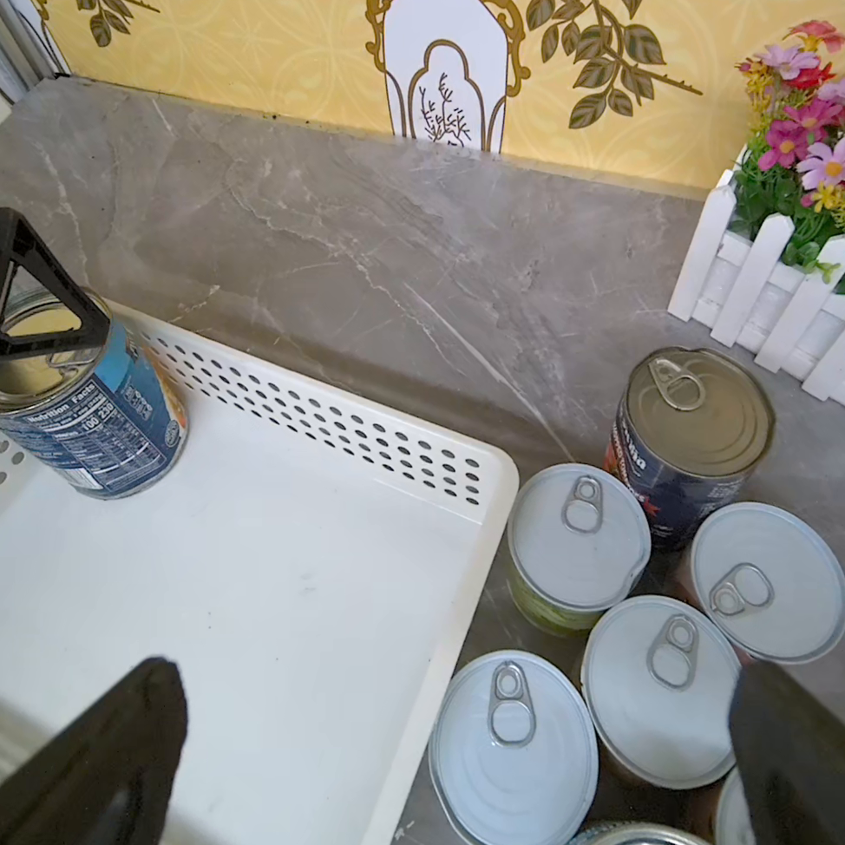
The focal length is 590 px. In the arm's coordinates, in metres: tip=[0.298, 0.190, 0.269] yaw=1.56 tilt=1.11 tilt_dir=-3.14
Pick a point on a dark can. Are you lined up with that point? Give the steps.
Dark can: at (697, 416)
Spot straight below the gripper: (467, 780)
Gap right in the picture ≈ 0.119 m
Gap up in the picture ≈ 0.140 m
Picture right, in the arm's axes = (cos(yaw), sin(yaw)) = (cos(1.56), sin(1.56)) = (0.011, 1.000)
Picture up, in the arm's axes = (-sin(yaw), cos(yaw)) = (-1.000, 0.011)
Move = gap right × picture right + gap up × picture up = 0.119 × (0.011, 1.000) + 0.140 × (-1.000, 0.011) = (-0.139, 0.121) m
Target = tip + move = (0.298, 0.190) + (-0.139, 0.121) = (0.159, 0.311) m
Length of the move = √((-0.139)² + 0.121²) = 0.184 m
Lined up (within 0.02 m)? 0.184 ≥ 0.02, so no
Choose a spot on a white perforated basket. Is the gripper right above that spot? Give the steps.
White perforated basket: at (317, 409)
Spot straight below the gripper: (467, 780)
Gap right in the picture ≈ -0.089 m
Gap up in the picture ≈ 0.177 m
Picture right, in the arm's axes = (cos(yaw), sin(yaw)) = (cos(1.56), sin(1.56)) = (0.011, 1.000)
Picture up, in the arm's axes = (-sin(yaw), cos(yaw)) = (-1.000, 0.011)
Move = gap right × picture right + gap up × picture up = -0.089 × (0.011, 1.000) + 0.177 × (-1.000, 0.011) = (-0.178, -0.087) m
Target = tip + move = (0.298, 0.190) + (-0.178, -0.087) = (0.120, 0.103) m
Length of the move = √((-0.178)² + (-0.087)²) = 0.198 m
Lined up (within 0.02 m)? 0.198 ≥ 0.02, so no
